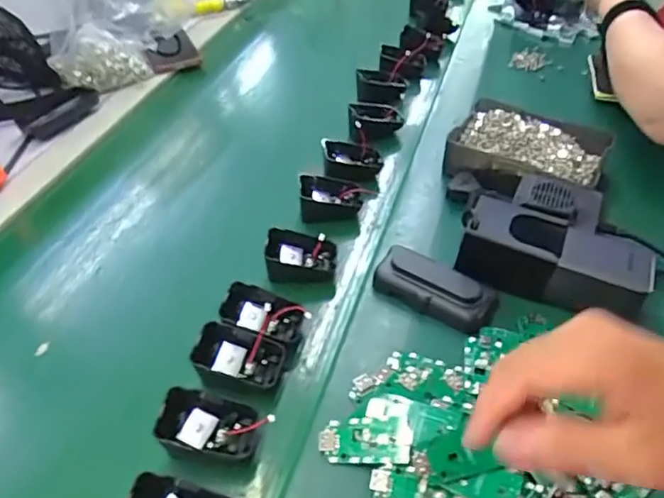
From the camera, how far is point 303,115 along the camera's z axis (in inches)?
42.81

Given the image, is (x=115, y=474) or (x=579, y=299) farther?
(x=115, y=474)

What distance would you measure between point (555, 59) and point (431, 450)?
694 millimetres

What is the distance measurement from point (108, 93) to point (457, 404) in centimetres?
70.2

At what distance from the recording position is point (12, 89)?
826 millimetres

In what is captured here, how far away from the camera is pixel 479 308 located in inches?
18.80

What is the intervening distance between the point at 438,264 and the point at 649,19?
0.408 m

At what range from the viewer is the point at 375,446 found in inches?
15.59

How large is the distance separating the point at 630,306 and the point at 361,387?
0.767 ft

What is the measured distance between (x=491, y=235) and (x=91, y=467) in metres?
0.614

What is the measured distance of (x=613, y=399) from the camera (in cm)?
23.9

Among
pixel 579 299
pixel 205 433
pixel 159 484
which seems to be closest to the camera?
pixel 159 484

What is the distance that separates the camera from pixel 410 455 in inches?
15.00

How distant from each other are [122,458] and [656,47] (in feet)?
2.726

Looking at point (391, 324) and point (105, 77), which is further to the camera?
point (105, 77)

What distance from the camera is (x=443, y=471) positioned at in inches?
14.80

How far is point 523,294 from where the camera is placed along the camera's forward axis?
1.646 ft

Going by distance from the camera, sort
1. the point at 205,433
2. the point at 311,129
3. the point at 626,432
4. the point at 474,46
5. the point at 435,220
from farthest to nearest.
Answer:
1. the point at 311,129
2. the point at 474,46
3. the point at 435,220
4. the point at 205,433
5. the point at 626,432

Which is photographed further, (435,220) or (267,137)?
(267,137)

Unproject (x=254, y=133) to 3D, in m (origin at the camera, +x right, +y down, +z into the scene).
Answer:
(-0.152, -0.226, 1.101)

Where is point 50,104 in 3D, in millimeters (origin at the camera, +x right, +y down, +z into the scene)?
(-417, -214, 835)

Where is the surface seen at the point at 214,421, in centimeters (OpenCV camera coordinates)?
(-8.6, 12.7, 41.2)

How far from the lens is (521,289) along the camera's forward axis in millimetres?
499
